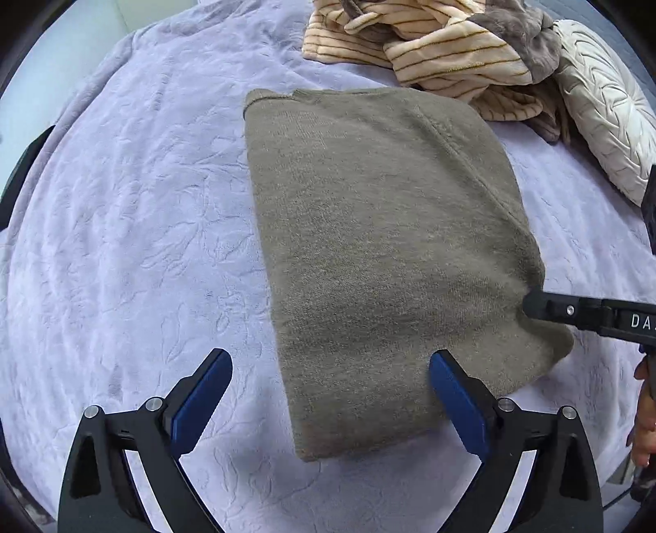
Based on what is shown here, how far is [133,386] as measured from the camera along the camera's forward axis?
144 mm

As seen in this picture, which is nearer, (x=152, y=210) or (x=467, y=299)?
(x=467, y=299)

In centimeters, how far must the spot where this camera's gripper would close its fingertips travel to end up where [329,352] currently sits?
1.1

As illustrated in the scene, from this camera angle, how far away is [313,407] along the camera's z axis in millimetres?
113

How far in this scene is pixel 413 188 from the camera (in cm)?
14.5

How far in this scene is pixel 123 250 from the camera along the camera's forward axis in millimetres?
168

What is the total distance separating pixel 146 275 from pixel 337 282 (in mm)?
163

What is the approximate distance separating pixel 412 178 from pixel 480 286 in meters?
0.08

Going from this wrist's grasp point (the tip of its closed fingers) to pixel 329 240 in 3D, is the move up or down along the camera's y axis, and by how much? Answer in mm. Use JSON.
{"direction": "up", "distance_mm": 54}

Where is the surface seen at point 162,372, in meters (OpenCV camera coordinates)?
(-0.127, 0.073, 0.151)

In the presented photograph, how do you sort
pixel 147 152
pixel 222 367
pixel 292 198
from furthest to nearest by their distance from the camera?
pixel 147 152 > pixel 292 198 > pixel 222 367

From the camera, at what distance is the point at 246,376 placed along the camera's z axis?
0.504 ft

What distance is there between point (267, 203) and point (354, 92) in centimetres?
13.6

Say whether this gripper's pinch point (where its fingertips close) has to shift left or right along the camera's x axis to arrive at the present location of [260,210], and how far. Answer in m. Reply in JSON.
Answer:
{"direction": "left", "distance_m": 0.039}

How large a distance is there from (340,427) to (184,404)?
0.256ft

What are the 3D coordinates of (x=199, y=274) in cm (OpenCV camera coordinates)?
(-9.9, -0.2, 17.3)

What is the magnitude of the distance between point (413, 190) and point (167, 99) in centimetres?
34.7

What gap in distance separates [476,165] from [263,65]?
0.985 feet

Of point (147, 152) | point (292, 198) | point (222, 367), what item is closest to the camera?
point (222, 367)

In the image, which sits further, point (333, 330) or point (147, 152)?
point (147, 152)

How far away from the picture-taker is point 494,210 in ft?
0.46

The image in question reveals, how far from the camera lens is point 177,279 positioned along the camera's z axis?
17.1cm

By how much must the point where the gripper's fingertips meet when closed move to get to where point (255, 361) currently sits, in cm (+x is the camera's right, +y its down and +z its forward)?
(-5.0, 2.2, 2.7)

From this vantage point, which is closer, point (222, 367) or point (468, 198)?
point (222, 367)

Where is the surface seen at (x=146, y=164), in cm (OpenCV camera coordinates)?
(-19.3, -11.8, 19.4)

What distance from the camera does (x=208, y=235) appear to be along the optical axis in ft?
0.59

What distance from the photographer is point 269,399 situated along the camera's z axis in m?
0.15
